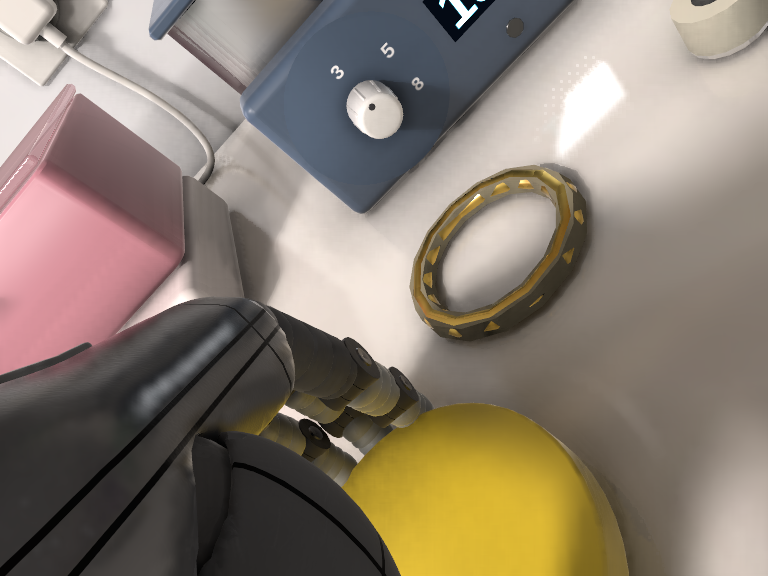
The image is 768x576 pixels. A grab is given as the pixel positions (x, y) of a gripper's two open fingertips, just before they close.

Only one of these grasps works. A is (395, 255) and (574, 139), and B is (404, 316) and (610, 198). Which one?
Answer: B

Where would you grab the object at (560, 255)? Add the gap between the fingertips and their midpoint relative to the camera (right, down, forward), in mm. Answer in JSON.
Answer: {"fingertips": [[405, 342], [594, 153]], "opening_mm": 90, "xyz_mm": [38, -12, 212]}

